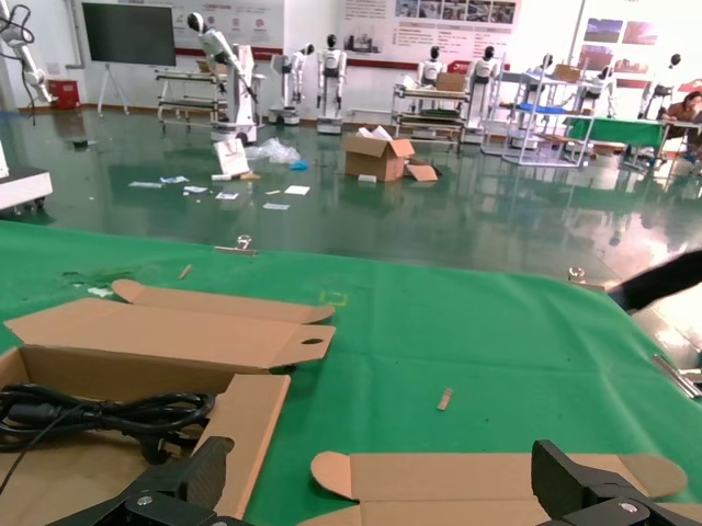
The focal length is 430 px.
How far is pixel 547,402 to pixel 380,106? Use centimetres. A rough figure will do. Write numbers in words.

Five hundred fifty-three centimetres.

Please tell me the depth of pixel 681,172 as seen from the camera. Use centimetres. A rough figure will do. Write numbers in words.

Four hundred eighty-three centimetres.

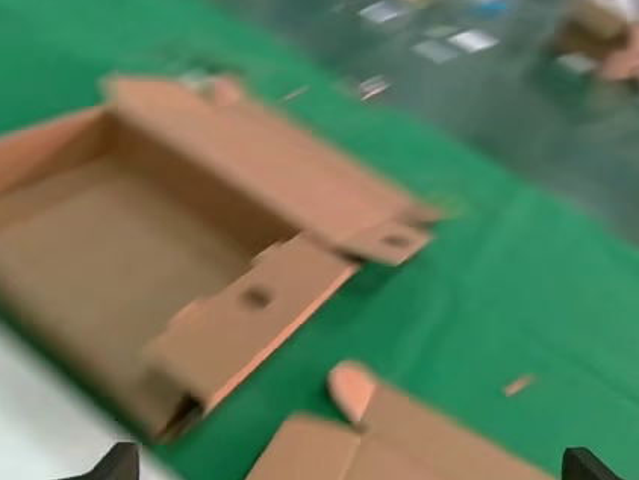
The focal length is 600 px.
How far is pixel 464,15 to pixel 529,29? Use centimetres. A rough figure will do. Write numbers in words.

Fifty centimetres.

Please tell me the depth of pixel 564,85 as seen from the camera. Use centimetres. A rough figure will do. Write numbers in words.

Three hundred twenty-nine centimetres.

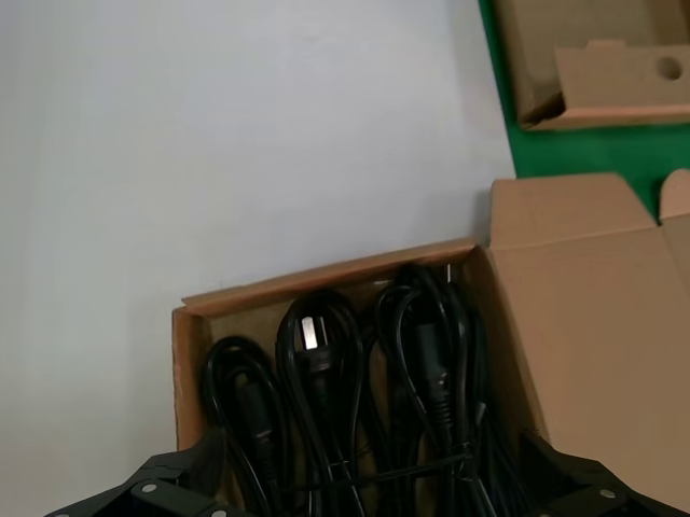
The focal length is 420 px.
How far is pixel 650,227 to pixel 579,183? Use centimetres. A rough figure will do. Write numbers in words.

Seven centimetres.

Please tell me the depth of pixel 555,254 as seen from the camera. Use centimetres. A rough figure will do. Write numbers in words.

Thirty centimetres.

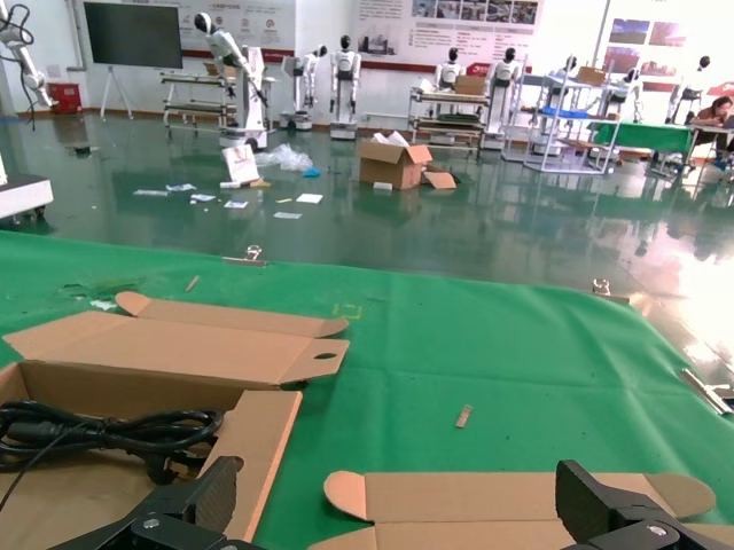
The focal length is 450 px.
How far is pixel 546,246 to pixel 640,270? Use centimetres. A rough figure will do. Write numbers in words.

Fifty-seven centimetres.

Please tell me the depth of pixel 294,127 as seen from the camera. Use centimetres. A rough figure will do. Write numbers in words.

Five hundred seventy-four centimetres.

